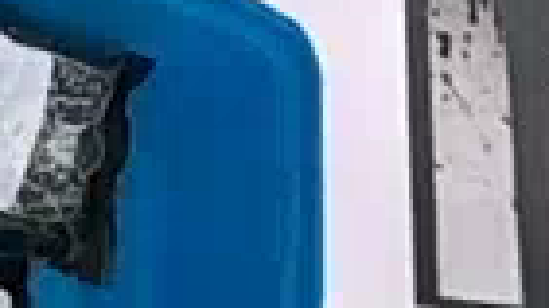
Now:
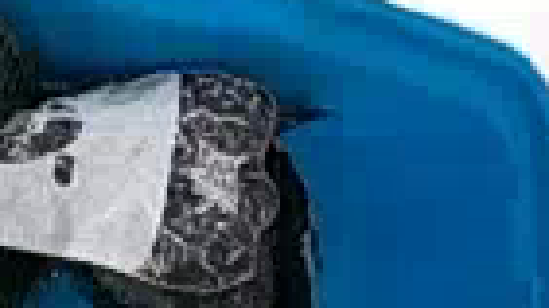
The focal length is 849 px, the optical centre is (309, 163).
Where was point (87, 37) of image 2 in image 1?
out of view
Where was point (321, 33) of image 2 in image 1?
out of view
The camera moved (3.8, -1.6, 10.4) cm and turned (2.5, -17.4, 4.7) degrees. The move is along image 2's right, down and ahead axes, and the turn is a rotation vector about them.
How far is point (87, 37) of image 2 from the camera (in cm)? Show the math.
In image 1: out of view, so can't triangulate
Depth by eye ~ 18.9 cm
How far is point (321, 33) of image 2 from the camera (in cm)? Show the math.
In image 1: out of view, so can't triangulate
Depth by eye ~ 20.6 cm
